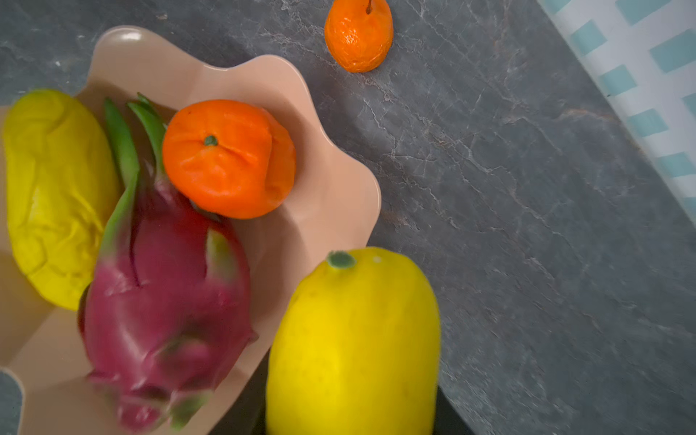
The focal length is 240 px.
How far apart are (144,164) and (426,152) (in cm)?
22.9

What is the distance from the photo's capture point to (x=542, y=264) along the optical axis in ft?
0.82

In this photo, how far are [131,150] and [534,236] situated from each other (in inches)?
13.82

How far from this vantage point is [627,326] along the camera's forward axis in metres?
0.26

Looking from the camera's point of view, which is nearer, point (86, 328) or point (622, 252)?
point (86, 328)

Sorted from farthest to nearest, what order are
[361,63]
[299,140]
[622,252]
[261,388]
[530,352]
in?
[622,252] → [530,352] → [361,63] → [299,140] → [261,388]

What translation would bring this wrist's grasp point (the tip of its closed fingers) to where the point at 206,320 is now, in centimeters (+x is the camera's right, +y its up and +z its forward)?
(-6.9, -0.4, 3.1)

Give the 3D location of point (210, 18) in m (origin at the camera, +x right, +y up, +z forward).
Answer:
(-0.120, 0.161, 0.222)

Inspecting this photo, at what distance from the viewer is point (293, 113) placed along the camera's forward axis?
0.566ft

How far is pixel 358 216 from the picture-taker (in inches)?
6.63

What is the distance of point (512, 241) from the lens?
0.25 m

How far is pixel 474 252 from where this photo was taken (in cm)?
24.0

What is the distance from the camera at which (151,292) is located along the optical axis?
4.67 inches

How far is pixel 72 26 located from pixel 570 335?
0.54 metres

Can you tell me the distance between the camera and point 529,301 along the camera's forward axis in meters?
0.24

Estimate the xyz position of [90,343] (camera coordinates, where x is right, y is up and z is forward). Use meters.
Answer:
(-0.121, -0.061, 0.117)

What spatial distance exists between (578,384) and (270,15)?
455 mm

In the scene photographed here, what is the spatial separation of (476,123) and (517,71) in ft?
0.25

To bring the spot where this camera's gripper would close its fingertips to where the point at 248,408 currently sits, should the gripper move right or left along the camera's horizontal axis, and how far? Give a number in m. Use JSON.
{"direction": "left", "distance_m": 0.022}

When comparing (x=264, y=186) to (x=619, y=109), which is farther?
(x=619, y=109)

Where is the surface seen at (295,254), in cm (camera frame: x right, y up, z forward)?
(-3.8, -3.6, 20.0)

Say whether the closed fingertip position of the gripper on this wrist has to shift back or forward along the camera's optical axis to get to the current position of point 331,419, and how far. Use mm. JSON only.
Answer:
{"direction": "back", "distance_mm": 46}

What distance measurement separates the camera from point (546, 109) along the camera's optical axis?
262mm

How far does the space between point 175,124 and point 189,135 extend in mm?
10

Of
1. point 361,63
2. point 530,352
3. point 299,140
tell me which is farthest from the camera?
point 530,352

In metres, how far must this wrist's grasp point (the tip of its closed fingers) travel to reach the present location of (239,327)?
0.08

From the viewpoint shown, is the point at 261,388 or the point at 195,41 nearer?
the point at 261,388
